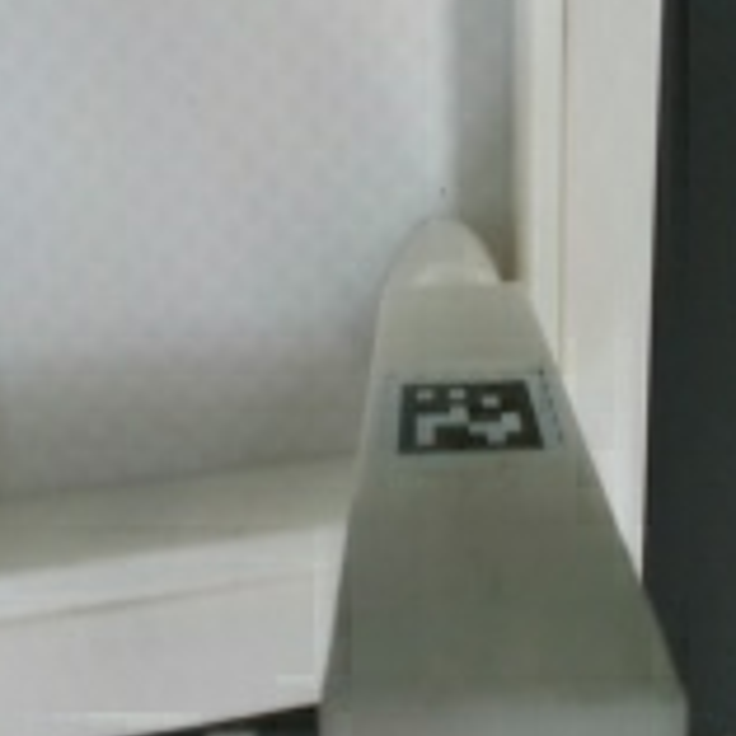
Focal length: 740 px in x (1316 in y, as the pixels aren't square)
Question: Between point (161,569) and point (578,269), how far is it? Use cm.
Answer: 10.7 cm

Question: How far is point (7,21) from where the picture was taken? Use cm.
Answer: 18.5 cm

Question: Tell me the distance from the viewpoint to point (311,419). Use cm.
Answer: 20.3 cm

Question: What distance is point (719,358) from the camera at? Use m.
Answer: 0.201 m

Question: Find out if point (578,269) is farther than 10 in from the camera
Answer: no

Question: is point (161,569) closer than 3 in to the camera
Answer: no

